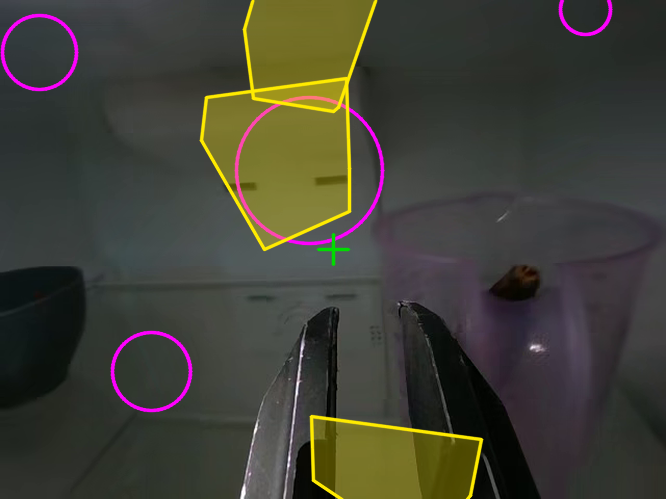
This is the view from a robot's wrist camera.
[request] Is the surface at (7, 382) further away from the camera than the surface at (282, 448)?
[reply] Yep
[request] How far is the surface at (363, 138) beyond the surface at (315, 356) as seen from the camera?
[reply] 241 mm
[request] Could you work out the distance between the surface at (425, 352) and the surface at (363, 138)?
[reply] 258 mm
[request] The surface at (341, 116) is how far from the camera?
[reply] 279 mm
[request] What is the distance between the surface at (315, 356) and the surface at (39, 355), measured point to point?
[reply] 249 mm
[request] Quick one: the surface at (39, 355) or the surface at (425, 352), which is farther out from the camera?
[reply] The surface at (39, 355)
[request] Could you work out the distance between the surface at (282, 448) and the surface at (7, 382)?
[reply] 253 mm
